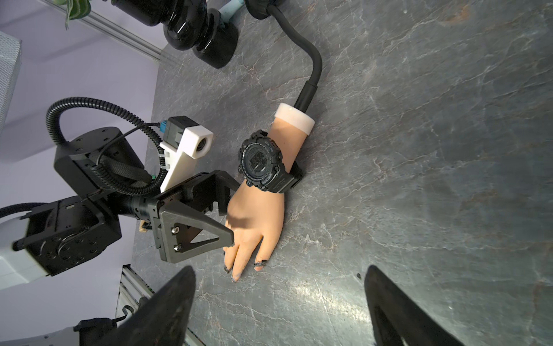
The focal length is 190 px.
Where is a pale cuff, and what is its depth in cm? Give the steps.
Position in the image: (295, 118)
Edges: (277, 109), (312, 127)
Apparent size = √((312 − 277)² + (127 − 109)²) = 39 px
Actual size ≈ 4.6 cm
Distance from the camera = focal length × actual size ÷ apparent size = 190 × 4.6 ÷ 39 = 22.4 cm
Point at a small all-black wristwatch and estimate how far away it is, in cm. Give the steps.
Position in the image: (260, 163)
Edges: (242, 142), (286, 191)
Apparent size = √((286 − 242)² + (191 − 142)²) = 66 px
Actual size ≈ 7.0 cm
Distance from the camera = focal length × actual size ÷ apparent size = 190 × 7.0 ÷ 66 = 20.2 cm
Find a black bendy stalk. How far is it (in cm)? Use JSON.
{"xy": [316, 69], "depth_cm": 24.0}
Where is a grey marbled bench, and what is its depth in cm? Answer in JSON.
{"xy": [433, 149], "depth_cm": 17.3}
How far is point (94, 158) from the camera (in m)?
0.189
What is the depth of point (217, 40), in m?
0.371
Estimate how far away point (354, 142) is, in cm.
21.7
